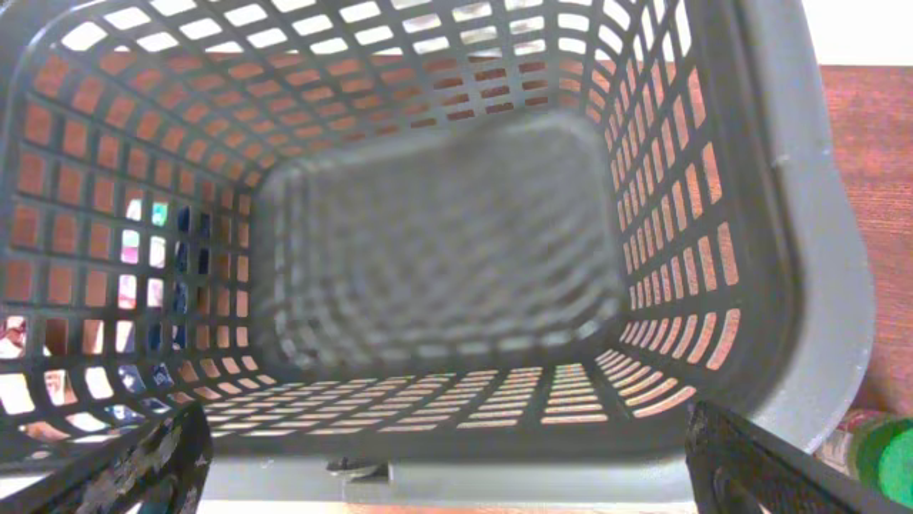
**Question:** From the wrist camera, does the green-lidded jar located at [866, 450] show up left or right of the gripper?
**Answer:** right

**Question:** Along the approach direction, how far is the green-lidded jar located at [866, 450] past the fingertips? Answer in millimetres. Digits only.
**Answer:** 151

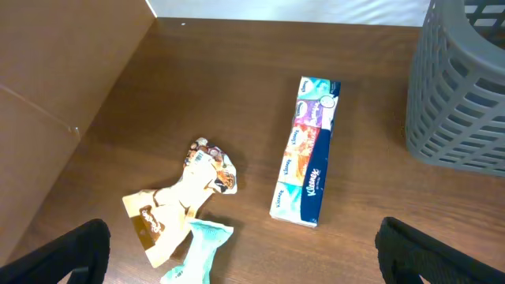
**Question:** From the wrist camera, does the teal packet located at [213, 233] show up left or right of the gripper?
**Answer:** left

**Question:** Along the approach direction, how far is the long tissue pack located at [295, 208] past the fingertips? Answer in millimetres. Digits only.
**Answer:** 236

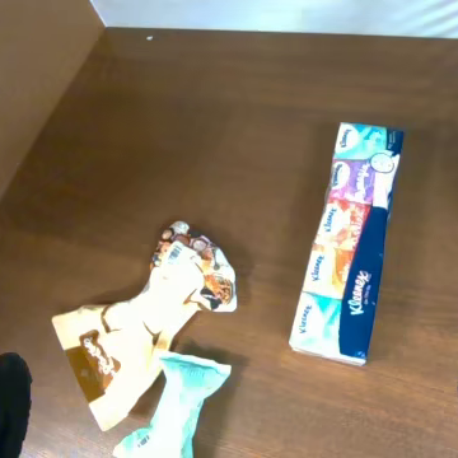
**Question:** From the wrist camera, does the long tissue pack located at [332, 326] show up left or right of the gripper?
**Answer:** right

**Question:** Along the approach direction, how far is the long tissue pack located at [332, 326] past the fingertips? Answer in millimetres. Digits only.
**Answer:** 243

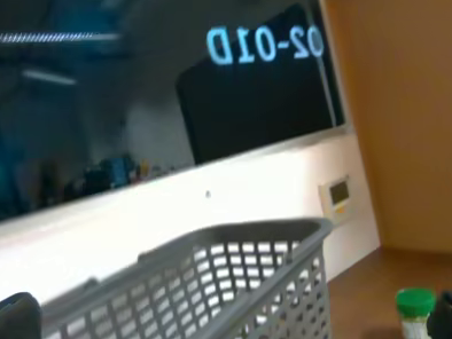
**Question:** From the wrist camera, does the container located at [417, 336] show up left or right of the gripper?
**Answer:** right

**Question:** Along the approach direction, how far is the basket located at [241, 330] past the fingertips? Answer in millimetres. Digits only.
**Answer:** 189

